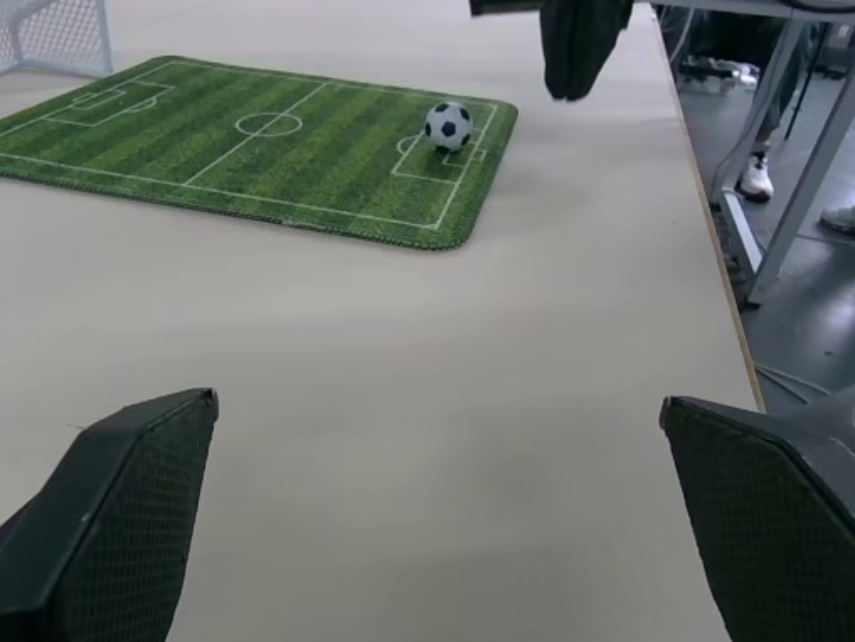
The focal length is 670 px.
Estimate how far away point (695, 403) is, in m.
0.096
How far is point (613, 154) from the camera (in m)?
0.322
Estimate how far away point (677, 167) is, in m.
0.313
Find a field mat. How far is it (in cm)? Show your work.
Pixel: (224, 139)
Endpoints: (13, 113), (493, 179)
Size in the image = √((493 − 13)² + (179 − 113)²) = 485 px
Physical size ≈ 22.1 cm
Depth = focal length × physical size / size in the image = 670 × 22.1 / 485 = 30.5 cm
